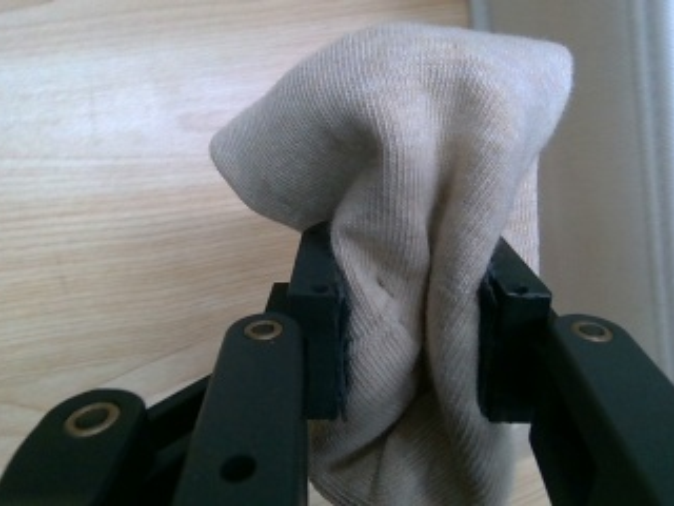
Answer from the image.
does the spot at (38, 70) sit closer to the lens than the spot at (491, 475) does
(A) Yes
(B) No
B
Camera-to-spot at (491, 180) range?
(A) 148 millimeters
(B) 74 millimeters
B
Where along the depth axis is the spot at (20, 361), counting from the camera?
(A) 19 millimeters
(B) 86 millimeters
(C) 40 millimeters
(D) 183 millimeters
D
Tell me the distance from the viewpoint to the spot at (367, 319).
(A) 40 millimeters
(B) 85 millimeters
B
